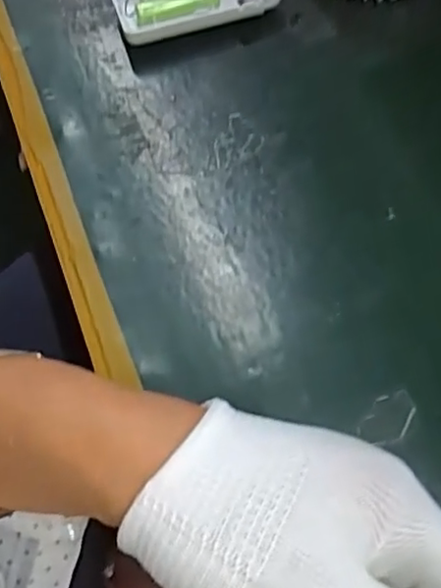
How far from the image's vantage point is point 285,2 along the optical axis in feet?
1.203

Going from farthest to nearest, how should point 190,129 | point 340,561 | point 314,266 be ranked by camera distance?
1. point 190,129
2. point 314,266
3. point 340,561

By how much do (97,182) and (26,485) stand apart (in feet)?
0.512

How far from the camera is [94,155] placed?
328mm

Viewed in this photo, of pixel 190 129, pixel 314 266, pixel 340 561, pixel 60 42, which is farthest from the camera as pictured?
pixel 60 42

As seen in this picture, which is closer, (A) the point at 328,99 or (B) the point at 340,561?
(B) the point at 340,561

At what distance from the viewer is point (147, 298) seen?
0.293m

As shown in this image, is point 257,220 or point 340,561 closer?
point 340,561

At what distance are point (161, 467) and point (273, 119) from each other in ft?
0.696

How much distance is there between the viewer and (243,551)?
171 mm

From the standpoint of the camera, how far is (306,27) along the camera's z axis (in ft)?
1.204

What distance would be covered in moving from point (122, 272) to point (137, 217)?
0.099ft

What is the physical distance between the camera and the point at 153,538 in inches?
7.12

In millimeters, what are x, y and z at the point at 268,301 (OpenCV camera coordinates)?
(22, 3, 290)

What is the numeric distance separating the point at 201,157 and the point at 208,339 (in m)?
0.101

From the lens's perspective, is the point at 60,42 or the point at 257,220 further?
the point at 60,42

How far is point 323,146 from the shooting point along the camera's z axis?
326 millimetres

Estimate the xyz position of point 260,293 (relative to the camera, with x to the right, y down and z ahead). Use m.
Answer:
(0.019, -0.001, 0.291)

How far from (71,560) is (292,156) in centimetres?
25.6

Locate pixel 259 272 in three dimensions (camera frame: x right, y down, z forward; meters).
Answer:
(0.018, -0.010, 0.296)

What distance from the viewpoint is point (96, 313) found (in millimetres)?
286

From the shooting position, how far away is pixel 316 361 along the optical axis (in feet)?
0.906

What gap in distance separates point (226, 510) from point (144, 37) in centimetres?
27.2
